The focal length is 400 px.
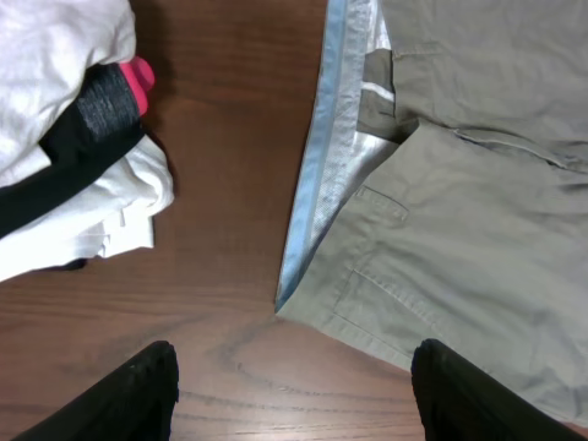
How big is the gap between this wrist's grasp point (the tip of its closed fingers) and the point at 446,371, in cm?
3.5

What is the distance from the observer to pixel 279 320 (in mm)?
346

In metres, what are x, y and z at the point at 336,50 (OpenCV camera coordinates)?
(0.040, -0.161, 0.376)

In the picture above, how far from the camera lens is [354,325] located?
349 millimetres

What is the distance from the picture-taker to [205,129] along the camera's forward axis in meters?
0.356

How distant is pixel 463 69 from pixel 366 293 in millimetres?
239

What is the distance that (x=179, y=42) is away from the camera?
36.2 cm

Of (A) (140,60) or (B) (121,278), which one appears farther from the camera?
(B) (121,278)

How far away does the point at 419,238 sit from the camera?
1.192 feet

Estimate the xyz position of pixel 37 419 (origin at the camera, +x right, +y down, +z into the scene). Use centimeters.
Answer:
(-20.6, 16.0, 31.8)

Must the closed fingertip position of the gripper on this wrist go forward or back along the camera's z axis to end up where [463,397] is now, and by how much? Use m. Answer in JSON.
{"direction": "back", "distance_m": 0.026}

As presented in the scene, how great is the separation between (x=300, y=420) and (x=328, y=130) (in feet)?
0.843

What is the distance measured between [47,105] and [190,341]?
0.678 ft

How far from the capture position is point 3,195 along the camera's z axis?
24.9 cm

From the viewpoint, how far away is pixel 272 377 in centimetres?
34.0

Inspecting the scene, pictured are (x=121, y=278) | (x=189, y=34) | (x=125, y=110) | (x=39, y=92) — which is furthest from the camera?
(x=189, y=34)

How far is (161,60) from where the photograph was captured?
14.12 inches

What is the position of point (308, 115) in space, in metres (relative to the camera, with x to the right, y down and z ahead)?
(0.013, -0.097, 0.367)

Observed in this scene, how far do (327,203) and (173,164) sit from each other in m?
0.141

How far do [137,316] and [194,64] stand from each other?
0.228 m

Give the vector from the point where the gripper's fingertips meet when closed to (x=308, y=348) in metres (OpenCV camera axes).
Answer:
(0.012, 0.078, 0.250)

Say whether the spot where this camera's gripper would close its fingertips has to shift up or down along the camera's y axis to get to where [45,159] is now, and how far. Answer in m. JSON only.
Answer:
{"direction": "up", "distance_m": 0.072}

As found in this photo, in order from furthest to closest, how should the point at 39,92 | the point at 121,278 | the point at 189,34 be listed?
1. the point at 189,34
2. the point at 121,278
3. the point at 39,92

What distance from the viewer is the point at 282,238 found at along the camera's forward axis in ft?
1.159

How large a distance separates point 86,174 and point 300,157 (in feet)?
0.574

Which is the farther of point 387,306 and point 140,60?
point 387,306
